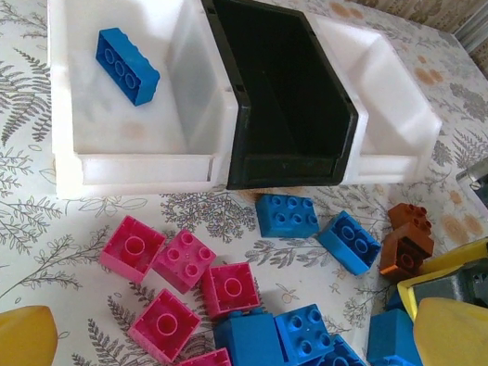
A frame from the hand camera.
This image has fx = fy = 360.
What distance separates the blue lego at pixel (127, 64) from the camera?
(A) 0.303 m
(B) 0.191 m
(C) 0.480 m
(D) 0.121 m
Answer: A
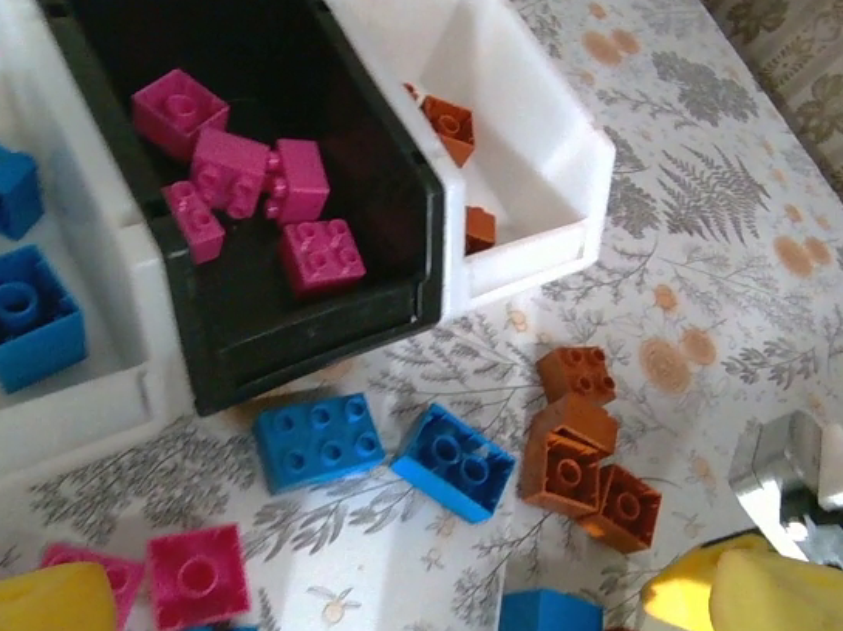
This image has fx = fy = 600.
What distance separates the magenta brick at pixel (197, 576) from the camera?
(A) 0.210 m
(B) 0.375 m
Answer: A
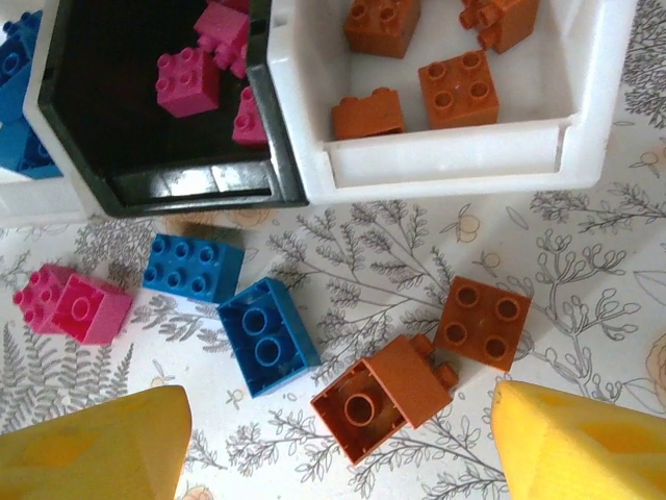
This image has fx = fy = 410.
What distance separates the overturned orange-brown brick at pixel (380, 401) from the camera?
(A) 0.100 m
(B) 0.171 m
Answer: B
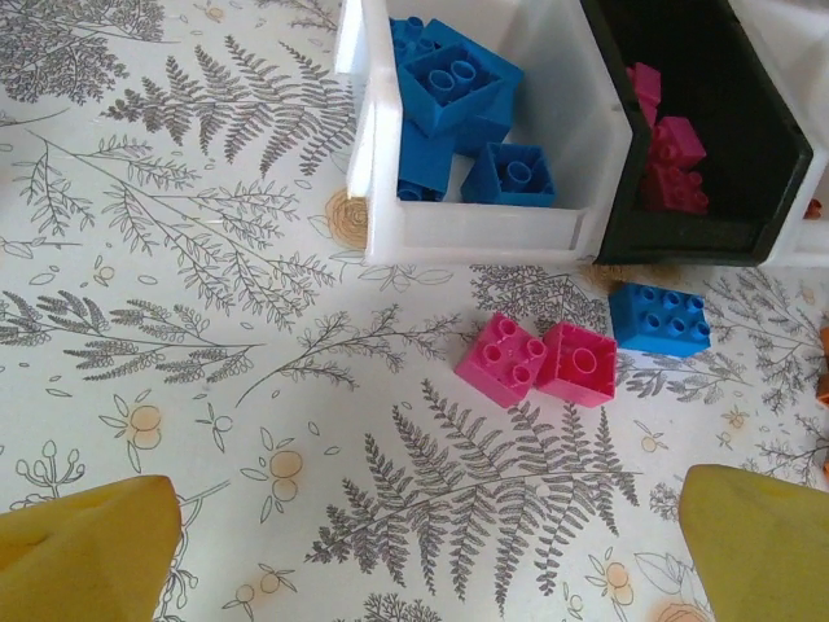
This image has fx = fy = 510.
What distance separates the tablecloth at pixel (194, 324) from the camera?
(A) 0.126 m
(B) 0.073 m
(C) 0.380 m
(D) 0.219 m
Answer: D
